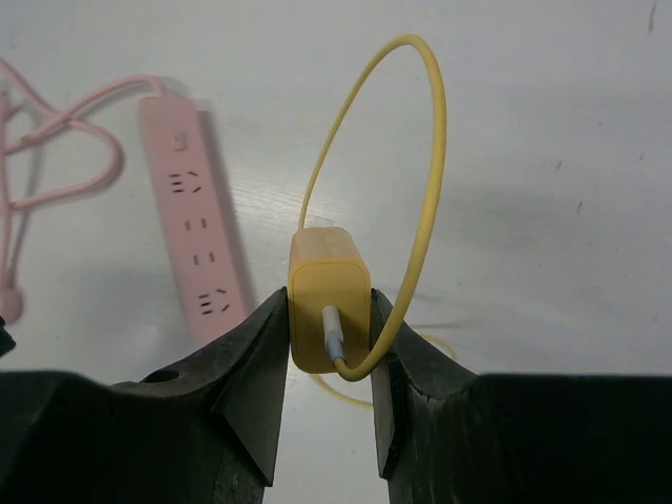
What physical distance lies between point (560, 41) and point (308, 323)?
32.9 centimetres

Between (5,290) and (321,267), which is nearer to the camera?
(321,267)

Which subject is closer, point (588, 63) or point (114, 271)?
point (588, 63)

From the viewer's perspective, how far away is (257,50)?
35.9 centimetres

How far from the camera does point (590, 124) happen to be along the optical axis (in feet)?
1.065

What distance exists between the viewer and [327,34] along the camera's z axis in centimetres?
35.3

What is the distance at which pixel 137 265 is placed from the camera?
365mm

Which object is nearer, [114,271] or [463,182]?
[463,182]

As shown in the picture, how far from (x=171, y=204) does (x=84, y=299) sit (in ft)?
0.441

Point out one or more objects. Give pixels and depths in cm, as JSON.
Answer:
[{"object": "yellow plug", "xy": [329, 299], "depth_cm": 13.7}]

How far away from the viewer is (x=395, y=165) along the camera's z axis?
34.2 cm

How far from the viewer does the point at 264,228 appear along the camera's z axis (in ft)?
1.158

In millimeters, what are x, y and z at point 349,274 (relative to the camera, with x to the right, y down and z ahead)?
(2, 8, 134)

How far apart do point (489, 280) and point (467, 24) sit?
8.34 inches

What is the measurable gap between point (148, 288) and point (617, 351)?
1.281ft

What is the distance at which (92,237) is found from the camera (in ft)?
1.217

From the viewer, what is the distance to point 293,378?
1.134ft

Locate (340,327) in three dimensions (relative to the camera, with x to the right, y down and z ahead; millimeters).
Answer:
(-1, 24, 131)
